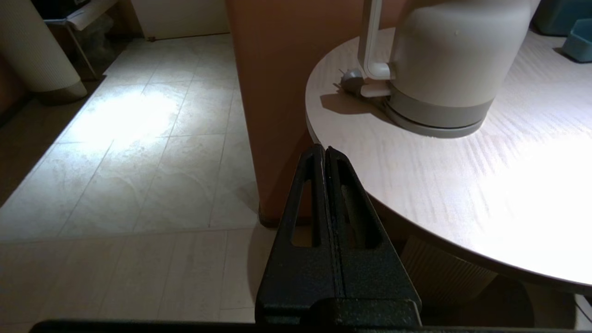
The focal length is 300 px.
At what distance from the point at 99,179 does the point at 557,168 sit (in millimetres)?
1713

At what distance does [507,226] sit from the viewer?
1.001ft

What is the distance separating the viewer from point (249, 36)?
27.85 inches

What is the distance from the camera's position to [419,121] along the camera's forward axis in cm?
40.0

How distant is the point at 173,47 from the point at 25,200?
1.659m

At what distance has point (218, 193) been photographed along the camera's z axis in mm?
1393

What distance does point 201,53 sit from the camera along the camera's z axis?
2.443 m

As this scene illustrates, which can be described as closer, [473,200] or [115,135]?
[473,200]

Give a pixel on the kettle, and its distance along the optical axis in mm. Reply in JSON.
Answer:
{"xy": [444, 60], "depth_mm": 339}

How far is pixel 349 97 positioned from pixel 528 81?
1.051 ft

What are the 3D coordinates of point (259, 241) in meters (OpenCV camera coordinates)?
(-0.143, 0.287, 1.209)

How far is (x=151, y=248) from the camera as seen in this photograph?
120.3 centimetres

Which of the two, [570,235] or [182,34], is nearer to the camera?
[570,235]

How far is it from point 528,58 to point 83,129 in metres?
2.100

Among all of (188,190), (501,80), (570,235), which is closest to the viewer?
(570,235)

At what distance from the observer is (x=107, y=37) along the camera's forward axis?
8.446 ft

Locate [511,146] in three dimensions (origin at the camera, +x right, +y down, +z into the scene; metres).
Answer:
(0.285, -0.030, 0.392)

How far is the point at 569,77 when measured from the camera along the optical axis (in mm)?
521
